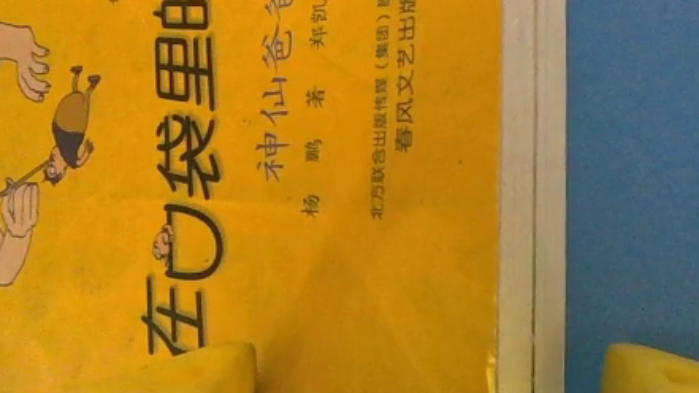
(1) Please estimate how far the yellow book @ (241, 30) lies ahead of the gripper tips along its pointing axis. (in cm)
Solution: 3.5 cm
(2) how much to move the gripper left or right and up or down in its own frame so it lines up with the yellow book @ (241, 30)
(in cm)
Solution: left by 3.3 cm, then up by 4.3 cm
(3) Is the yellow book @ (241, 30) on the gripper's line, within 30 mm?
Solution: nope
